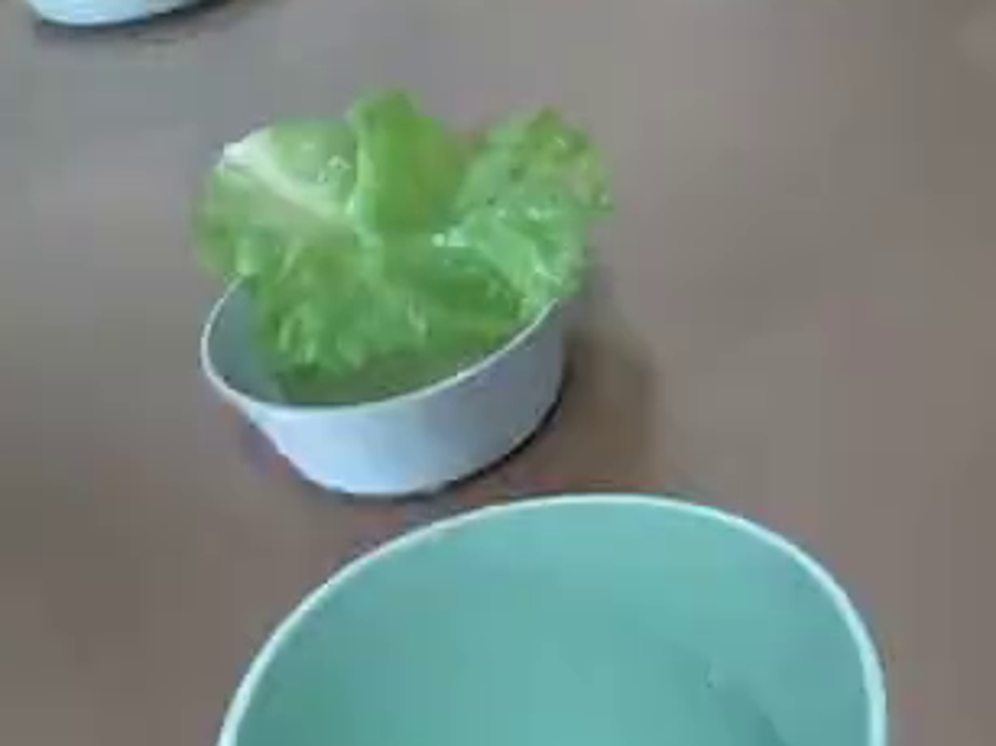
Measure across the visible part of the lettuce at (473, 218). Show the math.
Actual span ~ 12.5 cm
Edge pixels: (243, 287), (603, 180)
Span in the image = sqrt((603 - 243)**2 + (287 - 180)**2) = 376 px
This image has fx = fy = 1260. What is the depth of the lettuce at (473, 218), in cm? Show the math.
Depth = focal length * actual span / span in the image = 1260 * 12.5 / 376 = 41.9 cm
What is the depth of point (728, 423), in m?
0.398
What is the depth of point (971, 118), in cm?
51.0
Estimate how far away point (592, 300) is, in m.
0.461
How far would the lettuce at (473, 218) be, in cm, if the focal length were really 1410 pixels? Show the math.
Depth = focal length * actual span / span in the image = 1410 * 12.5 / 376 = 46.9 cm
